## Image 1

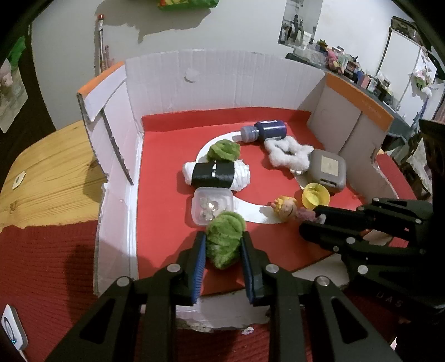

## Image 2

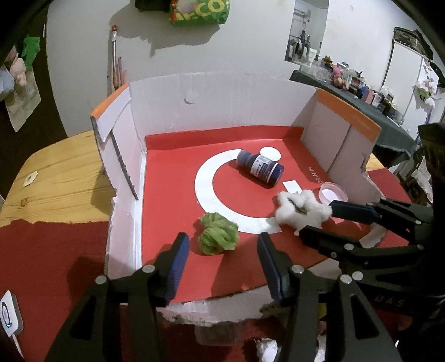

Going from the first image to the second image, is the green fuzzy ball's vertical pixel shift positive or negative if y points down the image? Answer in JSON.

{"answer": "positive"}

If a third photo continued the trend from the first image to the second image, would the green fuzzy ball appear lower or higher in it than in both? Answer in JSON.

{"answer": "lower"}

